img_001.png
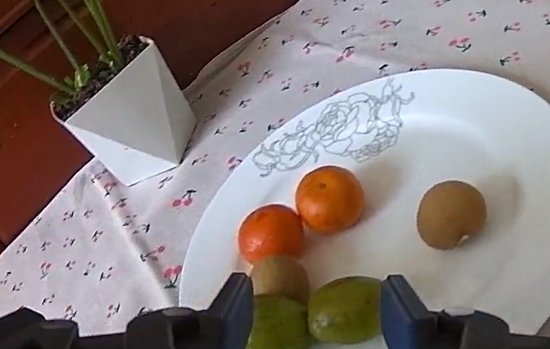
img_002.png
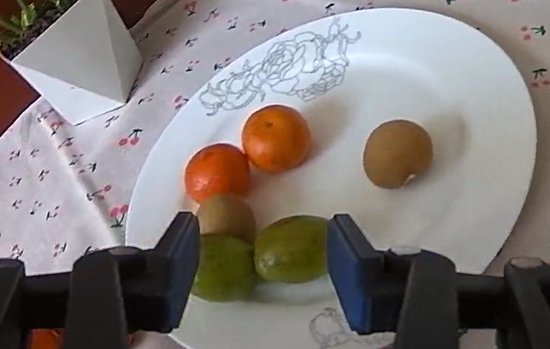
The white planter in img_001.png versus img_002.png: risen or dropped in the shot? dropped
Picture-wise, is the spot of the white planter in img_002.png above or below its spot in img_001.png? above
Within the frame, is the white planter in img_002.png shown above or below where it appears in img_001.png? above
